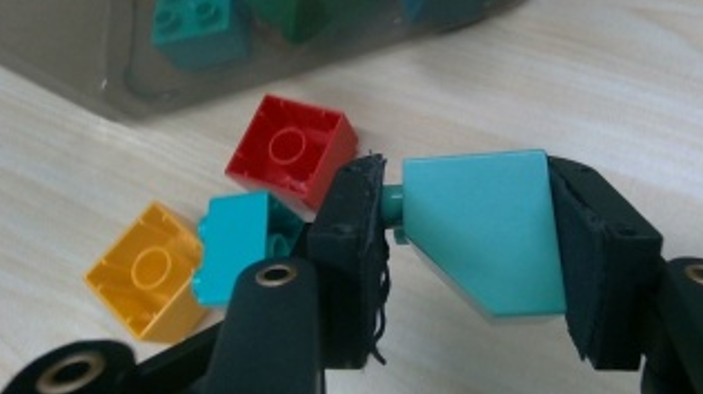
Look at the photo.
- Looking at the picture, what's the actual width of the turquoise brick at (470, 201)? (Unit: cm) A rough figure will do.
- 3 cm
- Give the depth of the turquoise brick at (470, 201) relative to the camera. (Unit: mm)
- 98 mm
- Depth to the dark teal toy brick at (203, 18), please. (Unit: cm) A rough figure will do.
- 15 cm
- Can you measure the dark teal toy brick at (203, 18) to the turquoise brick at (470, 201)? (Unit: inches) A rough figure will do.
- 4 in
